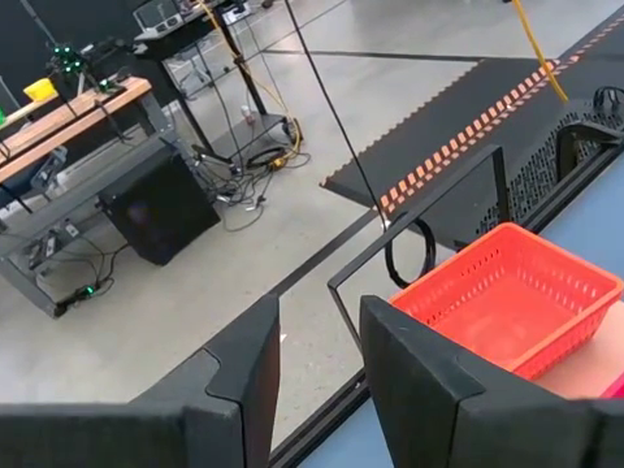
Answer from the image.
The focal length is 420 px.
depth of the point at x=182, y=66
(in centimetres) 347.0 centimetres
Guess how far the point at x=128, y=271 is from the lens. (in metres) 2.415 metres
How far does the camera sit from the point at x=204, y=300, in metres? 1.971 metres
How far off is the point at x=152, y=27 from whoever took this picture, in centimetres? 229.7 centimetres
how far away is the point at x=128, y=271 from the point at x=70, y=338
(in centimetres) 48.0 centimetres
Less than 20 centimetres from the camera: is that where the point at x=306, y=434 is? no
